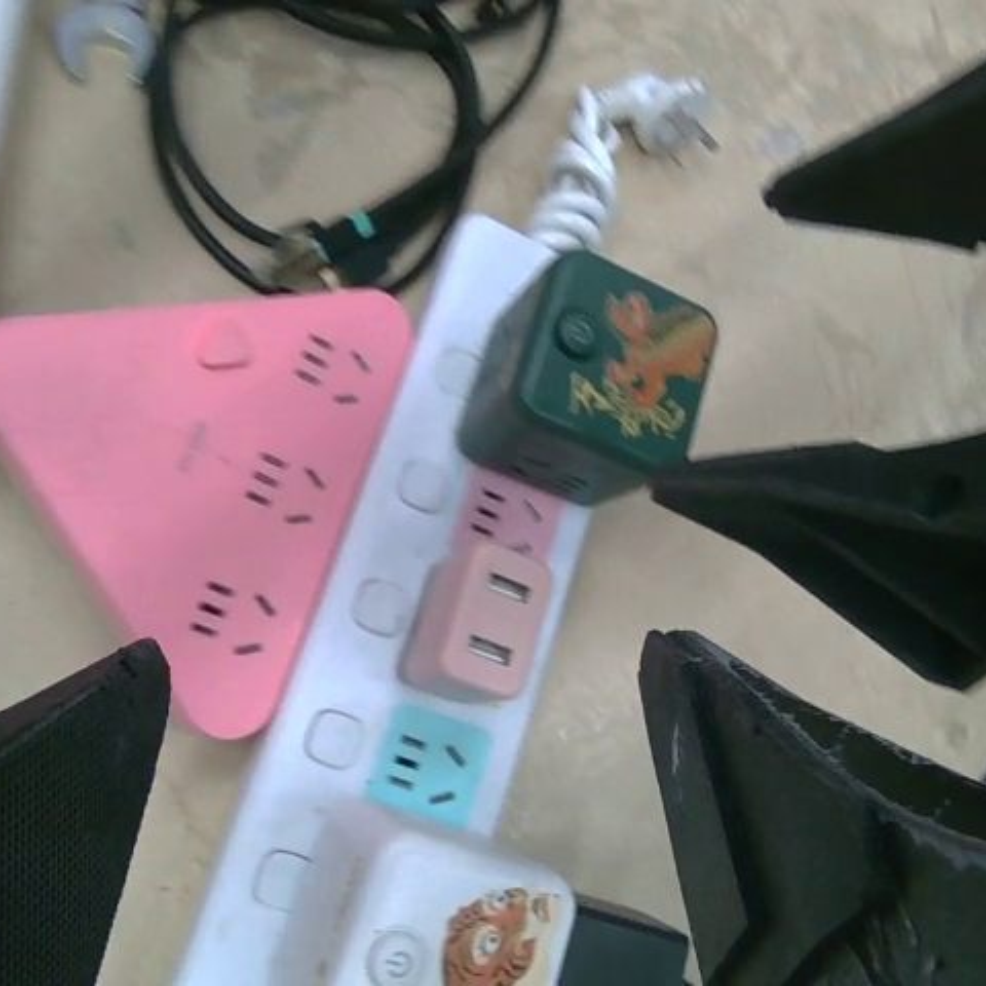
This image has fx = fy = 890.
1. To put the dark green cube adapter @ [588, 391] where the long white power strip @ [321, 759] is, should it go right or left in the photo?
left
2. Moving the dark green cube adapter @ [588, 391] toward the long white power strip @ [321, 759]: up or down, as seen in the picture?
down
